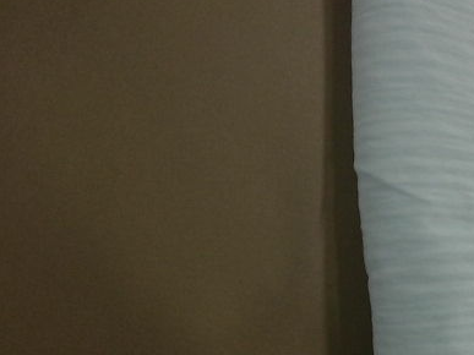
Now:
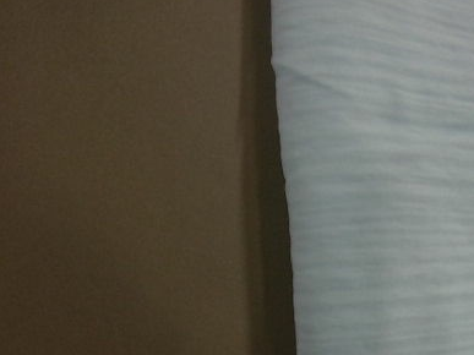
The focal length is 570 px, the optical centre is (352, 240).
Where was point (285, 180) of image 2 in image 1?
[370, 279]
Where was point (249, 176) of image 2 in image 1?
[335, 274]
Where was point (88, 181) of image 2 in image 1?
[196, 285]
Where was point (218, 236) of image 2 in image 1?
[309, 331]
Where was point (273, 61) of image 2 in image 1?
[357, 167]
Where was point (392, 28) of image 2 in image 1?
[462, 134]
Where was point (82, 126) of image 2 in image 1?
[190, 235]
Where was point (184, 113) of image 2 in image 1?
[278, 218]
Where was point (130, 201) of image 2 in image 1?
[232, 302]
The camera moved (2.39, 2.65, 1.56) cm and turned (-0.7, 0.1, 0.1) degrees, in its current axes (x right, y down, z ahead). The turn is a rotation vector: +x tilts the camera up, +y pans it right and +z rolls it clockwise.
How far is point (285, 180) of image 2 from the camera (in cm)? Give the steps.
Same point in image 1: (370, 279)
Lens distortion: small
Without the rotation = (370, 279) rotated by (0.7, -0.1, -0.1) degrees = (369, 272)
Disparity in y = 272 - 180 = 92 px
Pixels from centre = 272 - 240 = 32 px
Depth = (focal length * move down - pixels from centre * move ahead) / disparity = (570 * 2.65 - 32 * 1.56) / 92 = (1510.5 - 49.92) / 92 = 1460.58 / 92 = 15.9 cm
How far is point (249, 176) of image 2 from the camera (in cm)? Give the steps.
Same point in image 1: (335, 274)
Lens distortion: small
Without the rotation = (335, 274) rotated by (0.7, -0.1, -0.1) degrees = (334, 267)
Disparity in y = 267 - 176 = 91 px
Pixels from centre = 267 - 240 = 27 px
Depth = (focal length * move down - pixels from centre * move ahead) / disparity = (570 * 2.65 - 27 * 1.56) / 91 = (1510.5 - 42.12) / 91 = 1468.38 / 91 = 16.1 cm
